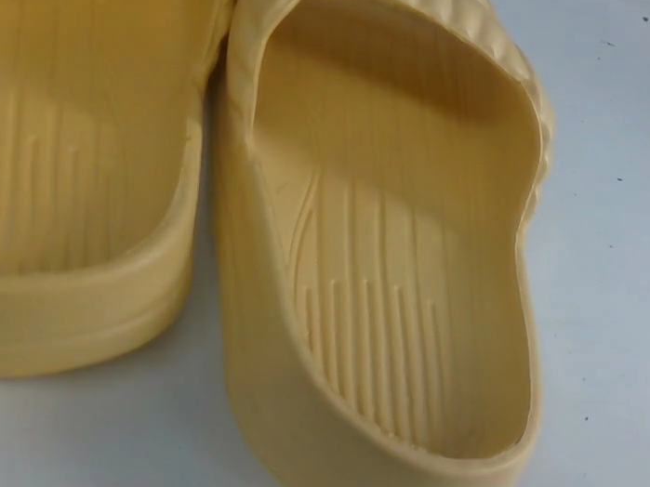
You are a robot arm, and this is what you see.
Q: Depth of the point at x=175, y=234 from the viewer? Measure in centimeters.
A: 19.3 centimeters
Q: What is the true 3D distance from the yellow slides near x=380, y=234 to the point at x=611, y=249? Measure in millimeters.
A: 103 millimeters
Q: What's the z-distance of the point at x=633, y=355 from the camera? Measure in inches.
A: 10.4 inches
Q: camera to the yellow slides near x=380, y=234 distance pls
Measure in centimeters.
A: 24.0 centimeters
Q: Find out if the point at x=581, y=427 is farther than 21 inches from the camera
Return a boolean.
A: False
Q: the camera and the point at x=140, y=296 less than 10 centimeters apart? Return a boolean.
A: False
